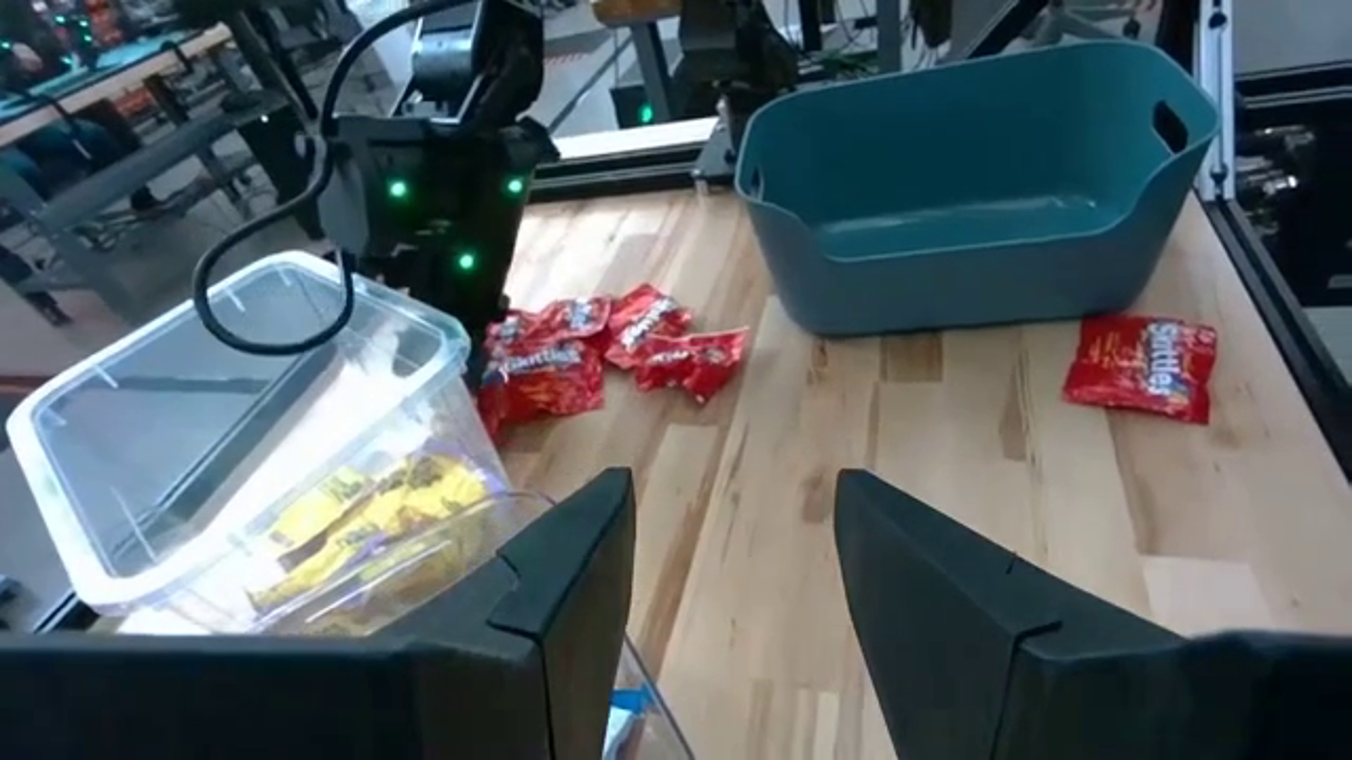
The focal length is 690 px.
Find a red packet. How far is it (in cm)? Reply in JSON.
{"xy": [649, 315], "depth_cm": 54.9}
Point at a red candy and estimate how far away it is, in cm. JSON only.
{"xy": [1143, 366], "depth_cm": 40.1}
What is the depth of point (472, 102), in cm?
38.9
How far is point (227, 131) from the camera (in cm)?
334.9
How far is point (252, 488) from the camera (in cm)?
52.2
